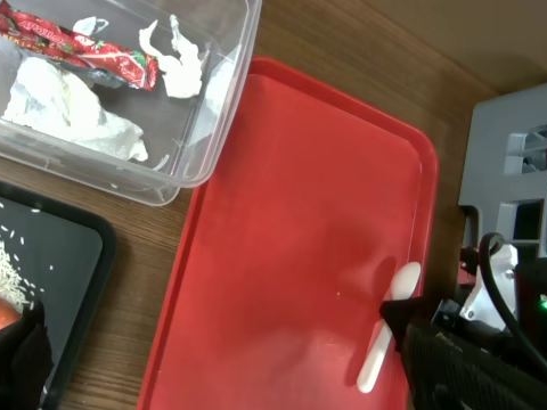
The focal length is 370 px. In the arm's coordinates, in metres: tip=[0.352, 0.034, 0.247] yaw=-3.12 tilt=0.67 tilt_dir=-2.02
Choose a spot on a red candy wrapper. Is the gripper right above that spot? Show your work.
Red candy wrapper: pixel (32, 32)
Going straight down, the gripper lands at: (128, 278)
Offset right in the picture ~ -0.089 m
Offset up in the picture ~ 0.199 m
Picture right, in the arm's axes = (cos(yaw), sin(yaw)) = (cos(-3.12), sin(-3.12)) = (-1.000, -0.022)
Picture up, in the arm's axes = (-sin(yaw), cos(yaw)) = (0.022, -1.000)
Move = offset right * picture right + offset up * picture up = -0.089 * (-1.000, -0.022) + 0.199 * (0.022, -1.000) = (0.093, -0.197) m
New position = tip + move = (0.352, 0.034) + (0.093, -0.197) = (0.445, -0.163) m
Length of the move = sqrt(0.093**2 + (-0.197)**2) = 0.218 m
Lined up (within 0.02 m)? 0.218 >= 0.02, so no
